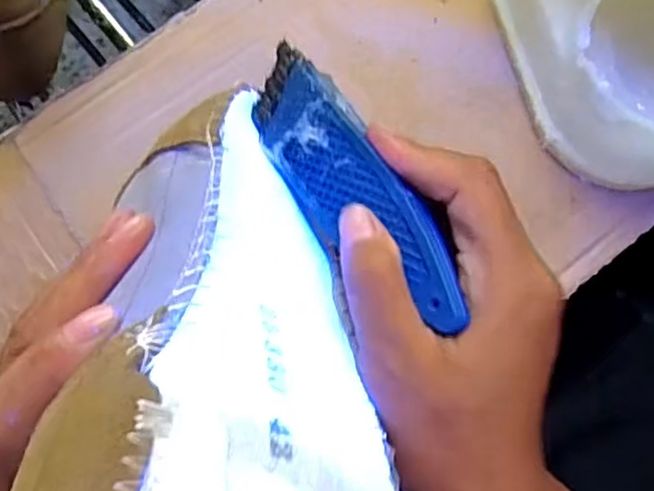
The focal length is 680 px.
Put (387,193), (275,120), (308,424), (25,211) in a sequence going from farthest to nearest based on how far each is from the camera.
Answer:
(25,211) > (275,120) > (387,193) > (308,424)

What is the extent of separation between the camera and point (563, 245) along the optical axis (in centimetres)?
33.9

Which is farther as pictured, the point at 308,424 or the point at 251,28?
the point at 251,28

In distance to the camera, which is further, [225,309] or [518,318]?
[518,318]

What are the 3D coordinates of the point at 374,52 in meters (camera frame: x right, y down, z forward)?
(0.026, -0.106, 0.370)

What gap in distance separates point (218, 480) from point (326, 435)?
4.3 cm

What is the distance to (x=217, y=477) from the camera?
150mm

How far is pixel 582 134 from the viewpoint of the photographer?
335 millimetres

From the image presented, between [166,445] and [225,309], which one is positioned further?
[225,309]

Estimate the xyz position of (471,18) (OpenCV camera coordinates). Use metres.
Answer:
(0.079, -0.125, 0.373)

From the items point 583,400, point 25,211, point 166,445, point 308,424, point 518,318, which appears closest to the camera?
point 166,445

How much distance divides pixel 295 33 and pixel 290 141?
133 millimetres

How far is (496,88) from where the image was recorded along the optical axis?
1.184ft

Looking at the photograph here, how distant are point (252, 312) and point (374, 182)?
0.232 ft

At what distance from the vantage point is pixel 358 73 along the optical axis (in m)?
0.366

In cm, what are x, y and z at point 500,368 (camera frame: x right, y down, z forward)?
(5.4, 3.8, 20.9)

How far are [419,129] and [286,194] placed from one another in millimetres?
124

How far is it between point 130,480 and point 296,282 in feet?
0.324

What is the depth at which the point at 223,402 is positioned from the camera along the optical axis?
16.3 cm

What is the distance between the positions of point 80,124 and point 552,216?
0.824 feet

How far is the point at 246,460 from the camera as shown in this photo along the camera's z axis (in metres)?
0.158

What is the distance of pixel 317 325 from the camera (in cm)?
21.7

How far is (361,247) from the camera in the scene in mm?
223
